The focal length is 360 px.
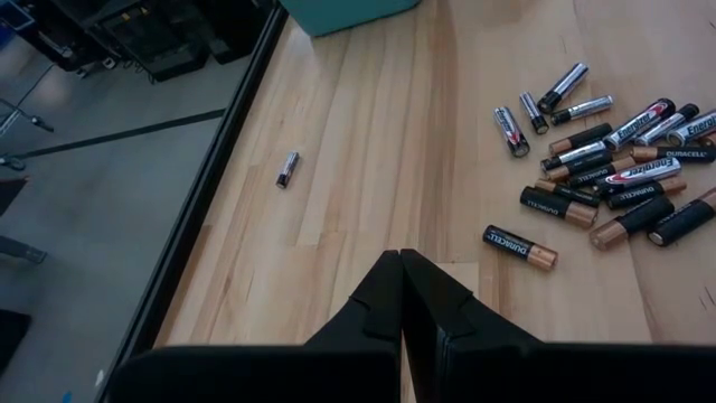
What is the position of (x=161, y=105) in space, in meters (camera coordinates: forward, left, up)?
(2.498, 1.380, 0.686)

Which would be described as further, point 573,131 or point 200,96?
point 200,96

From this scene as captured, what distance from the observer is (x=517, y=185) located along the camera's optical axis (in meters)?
0.279

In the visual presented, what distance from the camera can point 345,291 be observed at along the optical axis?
29.0 cm

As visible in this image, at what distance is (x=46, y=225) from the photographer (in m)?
2.255

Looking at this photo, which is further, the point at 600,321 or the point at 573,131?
the point at 573,131

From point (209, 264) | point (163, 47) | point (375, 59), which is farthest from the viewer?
point (163, 47)

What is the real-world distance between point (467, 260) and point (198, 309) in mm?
249

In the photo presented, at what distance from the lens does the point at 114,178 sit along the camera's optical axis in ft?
7.317

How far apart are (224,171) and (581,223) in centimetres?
37.1

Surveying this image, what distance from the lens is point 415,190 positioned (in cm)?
31.4

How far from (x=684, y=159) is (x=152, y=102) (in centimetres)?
298.7

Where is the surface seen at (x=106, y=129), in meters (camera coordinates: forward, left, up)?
(2.645, 1.869, 0.555)

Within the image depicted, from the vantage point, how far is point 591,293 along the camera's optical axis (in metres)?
0.223

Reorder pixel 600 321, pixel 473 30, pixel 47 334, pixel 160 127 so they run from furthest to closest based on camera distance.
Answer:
pixel 160 127, pixel 47 334, pixel 473 30, pixel 600 321

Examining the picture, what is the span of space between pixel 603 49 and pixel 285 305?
0.352m

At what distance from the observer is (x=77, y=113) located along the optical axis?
3024mm

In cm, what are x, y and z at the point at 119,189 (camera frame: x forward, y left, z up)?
(214.1, 143.8, 8.9)

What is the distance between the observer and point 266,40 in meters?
0.538

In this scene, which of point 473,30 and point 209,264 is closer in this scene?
point 209,264

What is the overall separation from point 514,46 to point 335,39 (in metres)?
0.241

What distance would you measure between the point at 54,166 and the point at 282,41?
3.030 meters

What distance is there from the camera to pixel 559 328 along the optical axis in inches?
8.66
